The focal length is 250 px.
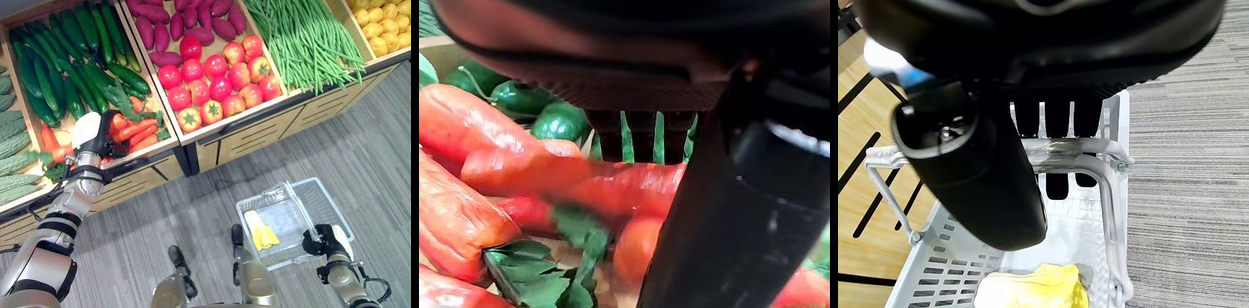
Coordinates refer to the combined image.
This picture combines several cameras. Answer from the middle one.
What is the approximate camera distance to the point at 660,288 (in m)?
0.072

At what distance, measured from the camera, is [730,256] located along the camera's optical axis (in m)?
0.059

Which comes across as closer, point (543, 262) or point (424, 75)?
point (543, 262)

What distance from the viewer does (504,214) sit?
5.27 inches

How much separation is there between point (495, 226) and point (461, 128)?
6.6 centimetres

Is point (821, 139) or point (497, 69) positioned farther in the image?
point (497, 69)

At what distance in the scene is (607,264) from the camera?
0.155 metres

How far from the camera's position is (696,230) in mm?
61

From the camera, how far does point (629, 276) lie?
0.134 m

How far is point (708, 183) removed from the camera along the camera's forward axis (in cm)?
5.7

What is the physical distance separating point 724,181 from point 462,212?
0.398ft

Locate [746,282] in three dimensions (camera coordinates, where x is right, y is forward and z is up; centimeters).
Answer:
(3.2, 6.1, -3.4)

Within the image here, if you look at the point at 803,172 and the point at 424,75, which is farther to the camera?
the point at 424,75

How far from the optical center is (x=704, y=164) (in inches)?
2.30

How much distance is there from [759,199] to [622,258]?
0.340ft

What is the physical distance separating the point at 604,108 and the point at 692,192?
0.044 metres

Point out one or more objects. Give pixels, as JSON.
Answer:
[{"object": "carrots", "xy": [450, 206]}]

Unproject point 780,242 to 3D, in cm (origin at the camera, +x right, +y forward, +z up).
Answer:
(3.7, 5.4, -2.1)
